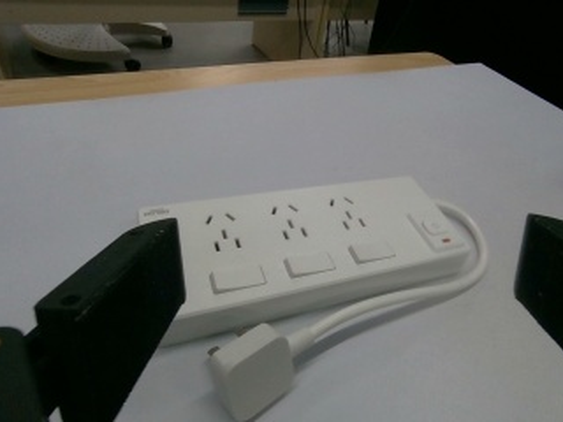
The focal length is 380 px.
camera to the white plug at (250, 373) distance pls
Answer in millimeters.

Approximately 176 mm.

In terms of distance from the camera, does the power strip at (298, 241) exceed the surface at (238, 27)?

No.

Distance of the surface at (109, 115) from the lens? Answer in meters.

Approximately 0.367 m.

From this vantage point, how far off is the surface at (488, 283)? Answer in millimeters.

Approximately 269 mm.

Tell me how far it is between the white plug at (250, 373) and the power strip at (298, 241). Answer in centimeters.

Approximately 9.1 cm.

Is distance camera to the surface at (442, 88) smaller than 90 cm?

Yes.

